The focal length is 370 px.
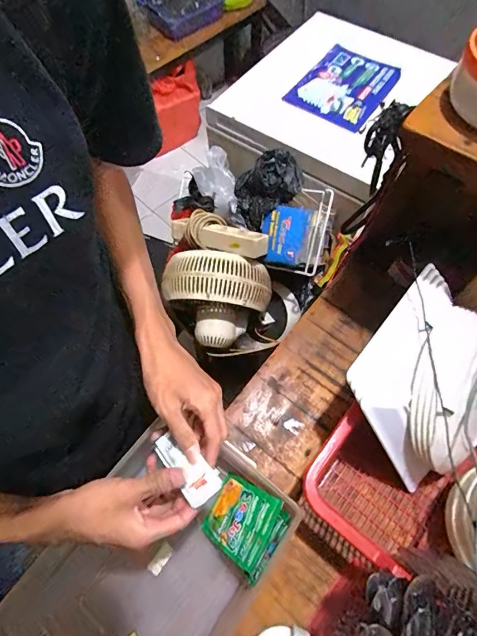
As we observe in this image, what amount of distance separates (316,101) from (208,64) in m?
1.693

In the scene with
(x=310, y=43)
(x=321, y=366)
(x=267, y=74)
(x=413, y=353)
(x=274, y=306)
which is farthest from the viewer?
(x=267, y=74)

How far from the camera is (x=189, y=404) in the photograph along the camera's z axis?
0.369 metres

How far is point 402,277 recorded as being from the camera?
2.009 feet

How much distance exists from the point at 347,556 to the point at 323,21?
4.376 ft

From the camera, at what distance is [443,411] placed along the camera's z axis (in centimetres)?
38.5

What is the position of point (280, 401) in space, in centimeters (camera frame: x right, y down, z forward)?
(6.1, 12.1, 54.0)

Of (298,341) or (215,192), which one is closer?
(298,341)

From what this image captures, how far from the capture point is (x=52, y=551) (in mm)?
438

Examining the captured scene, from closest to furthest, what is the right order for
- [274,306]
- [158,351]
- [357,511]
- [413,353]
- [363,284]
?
[158,351], [413,353], [357,511], [363,284], [274,306]

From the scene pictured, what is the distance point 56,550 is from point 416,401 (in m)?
0.448

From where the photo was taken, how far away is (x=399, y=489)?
0.486 metres

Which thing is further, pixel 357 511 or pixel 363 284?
pixel 363 284

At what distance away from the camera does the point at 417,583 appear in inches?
12.21

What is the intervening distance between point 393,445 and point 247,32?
2.368 meters

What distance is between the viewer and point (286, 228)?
759 mm

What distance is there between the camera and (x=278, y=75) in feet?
4.136

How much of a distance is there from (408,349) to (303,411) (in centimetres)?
18.1

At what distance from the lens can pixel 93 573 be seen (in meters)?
0.437

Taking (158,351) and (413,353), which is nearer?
(158,351)

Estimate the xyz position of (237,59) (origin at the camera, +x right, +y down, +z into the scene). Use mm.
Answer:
(-8, -1481, 2135)

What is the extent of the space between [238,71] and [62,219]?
2384mm

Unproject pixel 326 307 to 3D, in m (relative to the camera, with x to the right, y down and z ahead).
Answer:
(0.144, -0.018, 0.613)
